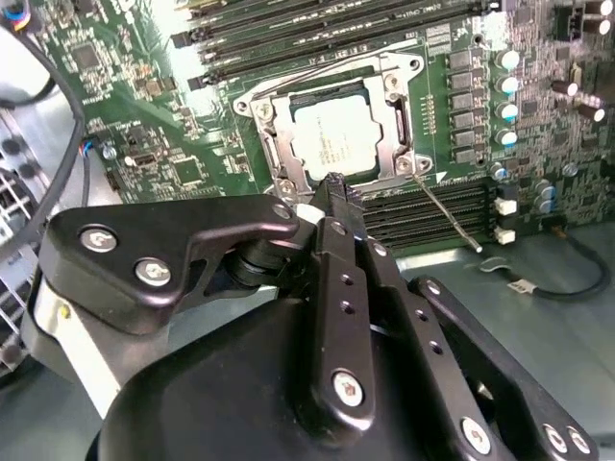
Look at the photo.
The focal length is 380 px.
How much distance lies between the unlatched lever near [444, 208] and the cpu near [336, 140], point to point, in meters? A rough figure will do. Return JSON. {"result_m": 0.08}
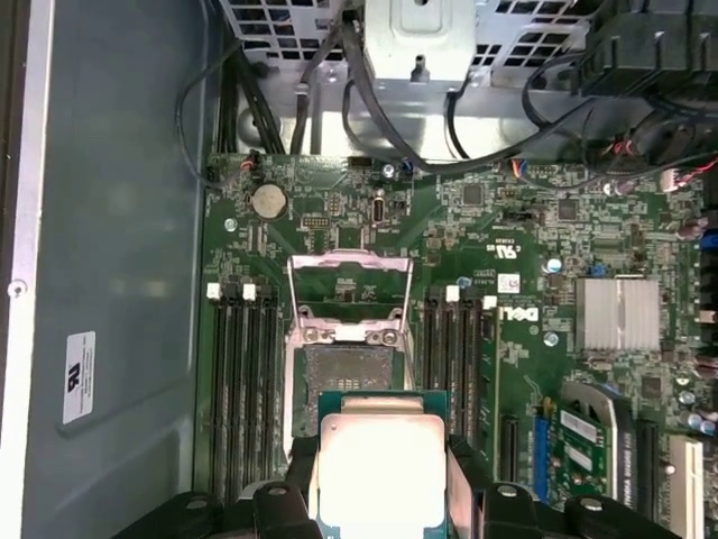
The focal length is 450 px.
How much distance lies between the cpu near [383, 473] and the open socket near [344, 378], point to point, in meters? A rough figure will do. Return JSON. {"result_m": 0.12}
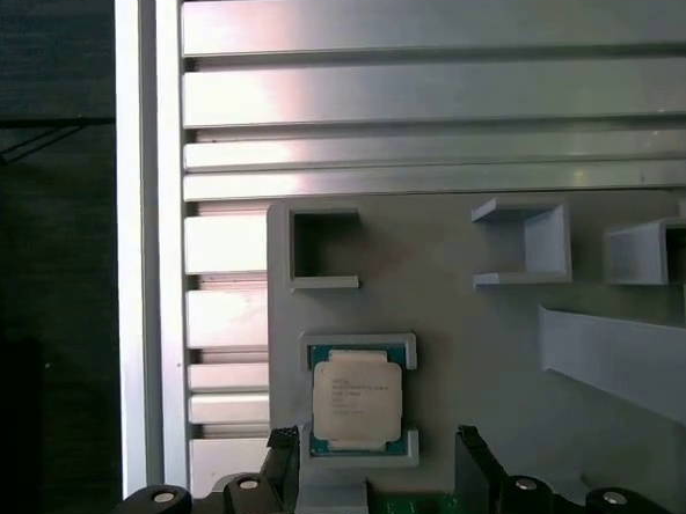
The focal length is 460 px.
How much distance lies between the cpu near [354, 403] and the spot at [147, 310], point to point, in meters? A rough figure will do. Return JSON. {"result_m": 0.12}
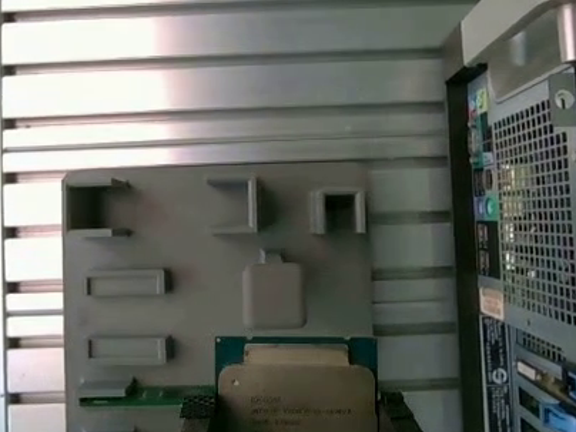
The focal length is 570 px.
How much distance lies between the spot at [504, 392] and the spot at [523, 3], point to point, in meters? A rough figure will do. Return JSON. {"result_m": 0.26}
